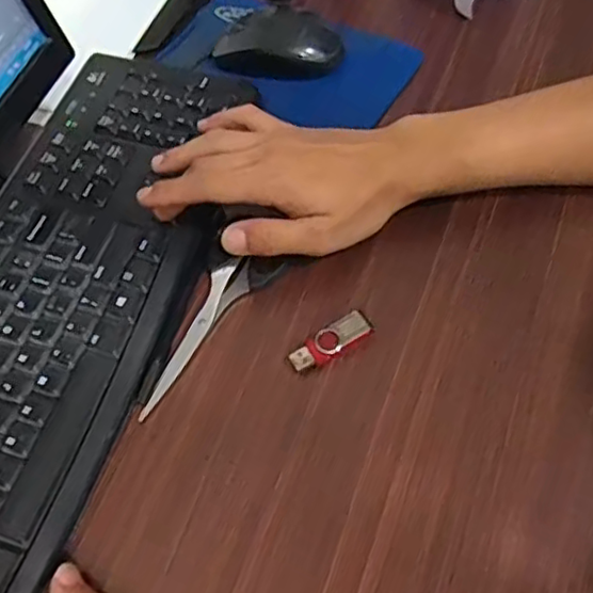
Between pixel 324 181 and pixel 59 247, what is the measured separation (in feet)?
0.614

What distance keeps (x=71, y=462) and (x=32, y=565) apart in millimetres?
57

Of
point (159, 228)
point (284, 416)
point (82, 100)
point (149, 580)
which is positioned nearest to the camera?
point (149, 580)

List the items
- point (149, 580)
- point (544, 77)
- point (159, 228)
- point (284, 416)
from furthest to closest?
point (544, 77) → point (159, 228) → point (284, 416) → point (149, 580)

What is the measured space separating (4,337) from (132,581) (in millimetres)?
172

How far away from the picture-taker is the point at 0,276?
1.519 ft

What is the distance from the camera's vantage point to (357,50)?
54.3 cm

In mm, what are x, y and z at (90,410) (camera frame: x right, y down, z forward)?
(-124, 68, 421)

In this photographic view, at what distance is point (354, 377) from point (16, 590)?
217 mm

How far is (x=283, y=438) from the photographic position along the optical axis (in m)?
0.406

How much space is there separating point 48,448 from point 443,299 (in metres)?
0.255

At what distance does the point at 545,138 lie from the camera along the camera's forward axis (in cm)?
42.5

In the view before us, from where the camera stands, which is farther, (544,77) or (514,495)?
(544,77)

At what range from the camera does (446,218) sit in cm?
45.3

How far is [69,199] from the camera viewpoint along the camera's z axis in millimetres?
489

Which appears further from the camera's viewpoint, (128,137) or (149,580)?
(128,137)

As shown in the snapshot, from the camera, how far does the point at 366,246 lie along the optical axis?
0.456m

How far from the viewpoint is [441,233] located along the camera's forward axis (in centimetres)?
45.1

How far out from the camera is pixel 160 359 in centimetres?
43.8

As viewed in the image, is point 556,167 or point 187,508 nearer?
point 187,508

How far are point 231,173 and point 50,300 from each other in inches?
5.67

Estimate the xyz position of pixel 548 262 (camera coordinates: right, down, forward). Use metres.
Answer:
(0.163, -0.022, 0.440)

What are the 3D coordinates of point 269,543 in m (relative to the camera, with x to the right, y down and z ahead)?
(-0.014, 0.133, 0.378)
